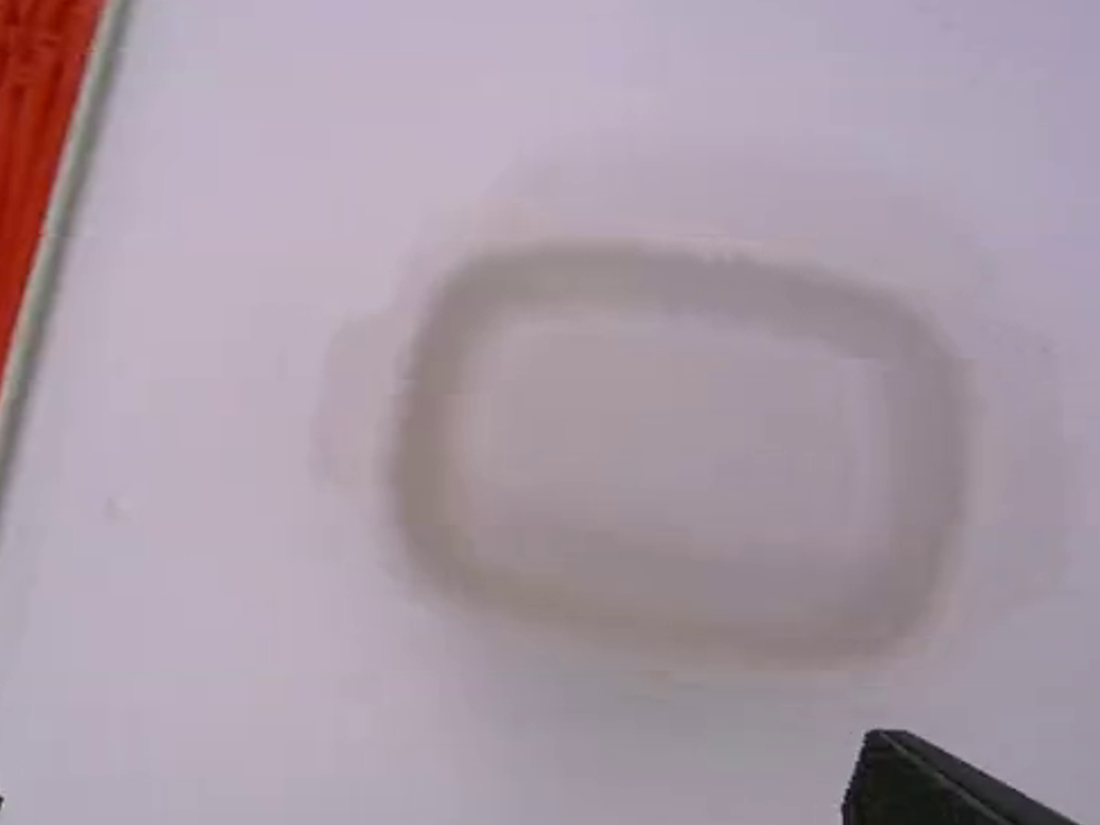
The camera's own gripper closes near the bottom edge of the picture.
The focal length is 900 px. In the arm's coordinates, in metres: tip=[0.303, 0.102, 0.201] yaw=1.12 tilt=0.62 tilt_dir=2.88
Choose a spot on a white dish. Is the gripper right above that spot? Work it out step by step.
White dish: pixel (667, 282)
Spot straight below the gripper: (515, 657)
Offset right in the picture ≈ 0.059 m
Offset up in the picture ≈ 0.134 m
Picture right, in the arm's axes = (cos(yaw), sin(yaw)) = (cos(1.12), sin(1.12)) = (0.436, 0.900)
Picture up, in the arm's axes = (-sin(yaw), cos(yaw)) = (-0.900, 0.436)
Move = offset right × picture right + offset up × picture up = 0.059 × (0.436, 0.900) + 0.134 × (-0.900, 0.436) = (-0.095, 0.112) m
Goal = tip + move = (0.303, 0.102) + (-0.095, 0.112) = (0.208, 0.214) m
Length of the move = √((-0.095)² + 0.112²) = 0.147 m
Lined up (within 0.02 m)? 0.147 ≥ 0.02, so no
